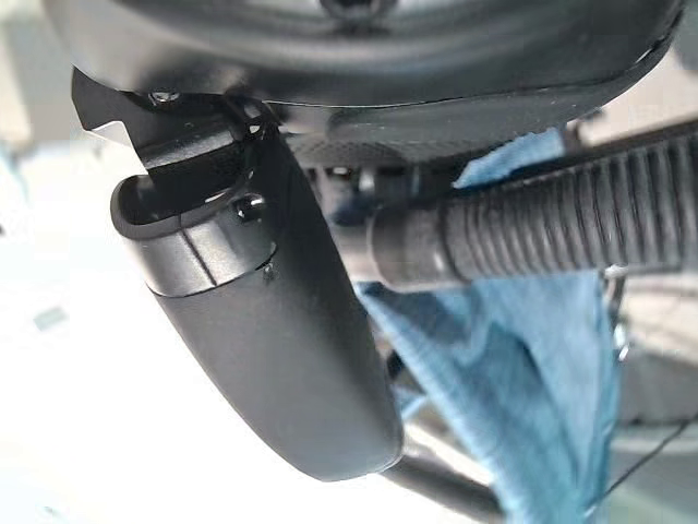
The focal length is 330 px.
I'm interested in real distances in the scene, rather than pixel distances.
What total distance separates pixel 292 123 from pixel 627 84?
0.223 feet

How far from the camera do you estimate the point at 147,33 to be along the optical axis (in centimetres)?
4.4

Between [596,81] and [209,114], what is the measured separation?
0.212ft

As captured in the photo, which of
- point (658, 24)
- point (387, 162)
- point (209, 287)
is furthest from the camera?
point (387, 162)

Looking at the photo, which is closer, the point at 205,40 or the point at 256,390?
the point at 205,40

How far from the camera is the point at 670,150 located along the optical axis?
4.58 inches

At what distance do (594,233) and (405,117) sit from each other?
0.112m

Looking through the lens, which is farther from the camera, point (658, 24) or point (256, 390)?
point (256, 390)

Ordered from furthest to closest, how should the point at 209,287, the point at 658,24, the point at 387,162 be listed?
1. the point at 387,162
2. the point at 209,287
3. the point at 658,24

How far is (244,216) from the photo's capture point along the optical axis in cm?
6.3

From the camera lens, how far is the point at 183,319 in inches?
2.70

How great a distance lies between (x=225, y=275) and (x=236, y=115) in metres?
0.030

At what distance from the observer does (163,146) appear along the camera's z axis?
0.063m

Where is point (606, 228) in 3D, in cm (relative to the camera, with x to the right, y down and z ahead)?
(10.3, -1.7, 12.9)

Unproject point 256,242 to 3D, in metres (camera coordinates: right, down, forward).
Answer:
(-0.018, -0.006, 0.065)

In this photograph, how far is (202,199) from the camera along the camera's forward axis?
2.40 inches

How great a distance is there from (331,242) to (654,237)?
0.422ft

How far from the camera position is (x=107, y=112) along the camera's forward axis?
6.2 cm

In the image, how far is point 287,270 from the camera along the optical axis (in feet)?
0.227

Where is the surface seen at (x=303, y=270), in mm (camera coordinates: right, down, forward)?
(-10, -1, 71)

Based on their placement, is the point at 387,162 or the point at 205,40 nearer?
the point at 205,40

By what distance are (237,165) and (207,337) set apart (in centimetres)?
3.6

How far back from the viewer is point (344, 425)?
3.39 inches
